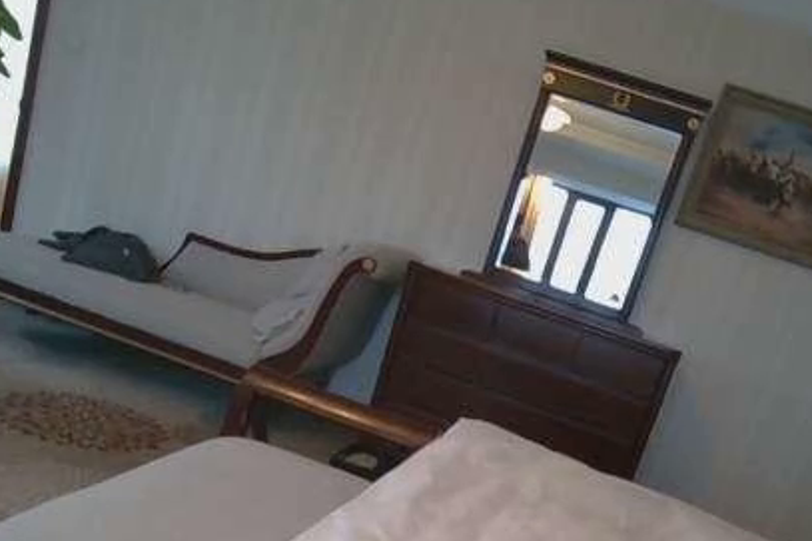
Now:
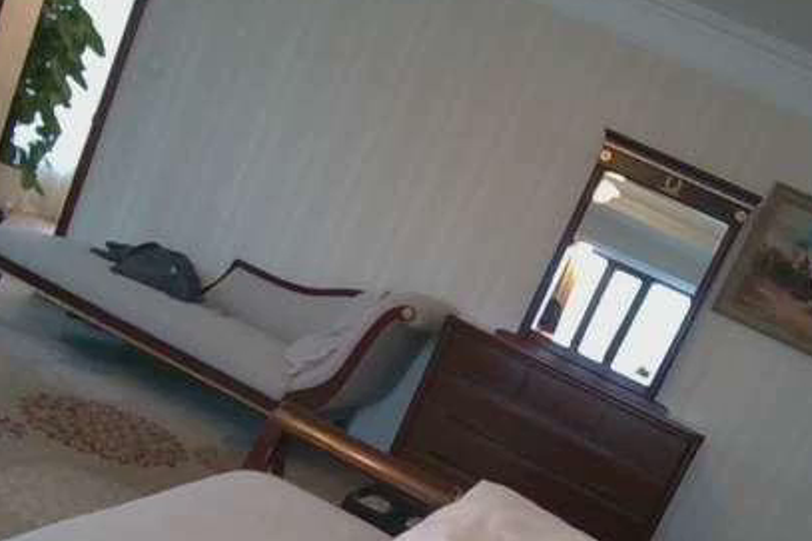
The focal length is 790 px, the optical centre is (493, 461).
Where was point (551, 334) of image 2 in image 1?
[520, 270]
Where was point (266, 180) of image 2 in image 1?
[207, 148]
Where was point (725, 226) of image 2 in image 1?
[678, 137]
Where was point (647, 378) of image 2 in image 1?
[619, 302]
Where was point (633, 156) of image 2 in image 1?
[577, 75]
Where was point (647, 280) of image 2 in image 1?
[610, 206]
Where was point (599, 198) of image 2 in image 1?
[549, 126]
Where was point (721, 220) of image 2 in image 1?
[673, 131]
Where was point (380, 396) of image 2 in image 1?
[353, 353]
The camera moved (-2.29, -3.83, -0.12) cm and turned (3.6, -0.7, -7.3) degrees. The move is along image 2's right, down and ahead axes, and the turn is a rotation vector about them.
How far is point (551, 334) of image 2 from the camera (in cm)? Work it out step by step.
In image 1: (520, 270)
Lens distortion: small
Without the rotation = (520, 270) rotated by (-3.6, 0.7, 7.3) degrees = (550, 327)
Parallax in y = 327 - 334 = -7 px, too small to triangulate
Depth ≈ 360.9 cm
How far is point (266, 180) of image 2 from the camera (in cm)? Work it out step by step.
In image 1: (207, 148)
Lens distortion: small
Without the rotation = (207, 148) rotated by (-3.6, 0.7, 7.3) degrees = (262, 173)
Parallax in y = 173 - 180 = -7 px, too small to triangulate
Depth ≈ 376.5 cm
